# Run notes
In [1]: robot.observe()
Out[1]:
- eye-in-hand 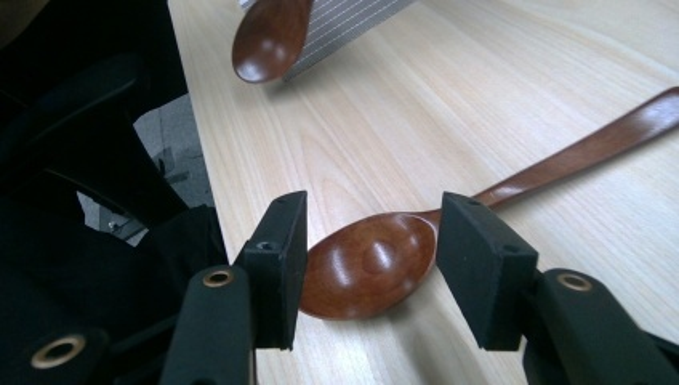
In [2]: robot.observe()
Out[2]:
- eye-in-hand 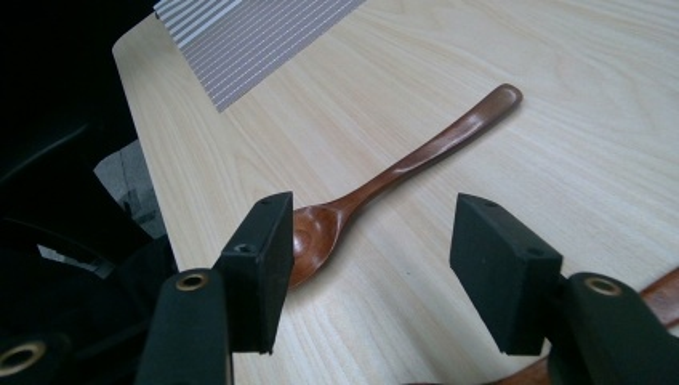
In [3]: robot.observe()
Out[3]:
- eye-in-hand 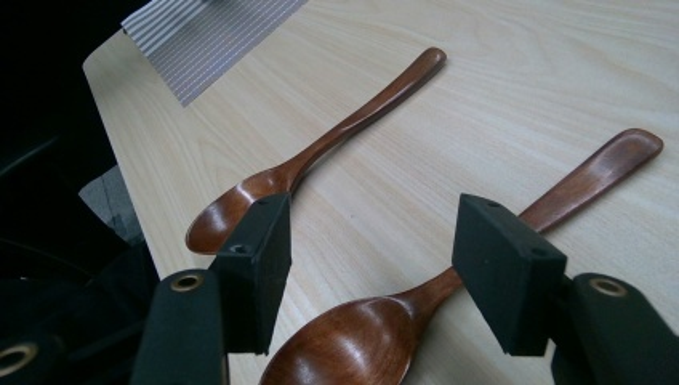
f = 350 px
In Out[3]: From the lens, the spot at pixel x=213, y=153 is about 0.255 m away.
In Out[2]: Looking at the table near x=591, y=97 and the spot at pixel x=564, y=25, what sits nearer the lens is the table near x=591, y=97.
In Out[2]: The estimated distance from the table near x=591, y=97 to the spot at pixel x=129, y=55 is 0.485 m.
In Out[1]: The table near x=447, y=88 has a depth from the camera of 0.196 m.
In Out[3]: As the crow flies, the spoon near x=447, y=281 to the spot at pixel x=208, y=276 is 0.096 m.
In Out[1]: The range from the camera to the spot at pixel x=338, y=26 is 0.267 m.
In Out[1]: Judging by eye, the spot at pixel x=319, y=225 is 0.181 m from the camera.
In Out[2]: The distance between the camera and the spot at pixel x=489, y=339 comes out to 0.138 m.
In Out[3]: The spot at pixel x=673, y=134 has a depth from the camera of 0.140 m.
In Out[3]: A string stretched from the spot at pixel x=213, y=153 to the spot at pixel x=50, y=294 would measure 0.245 m.
